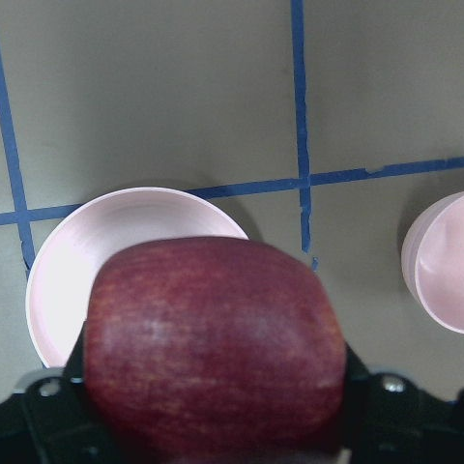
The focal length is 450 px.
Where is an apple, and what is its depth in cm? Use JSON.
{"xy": [215, 342], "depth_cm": 10.7}
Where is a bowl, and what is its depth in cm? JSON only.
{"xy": [438, 256], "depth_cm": 41.0}
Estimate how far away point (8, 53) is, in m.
0.352
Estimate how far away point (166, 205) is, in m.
0.369
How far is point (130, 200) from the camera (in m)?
0.362
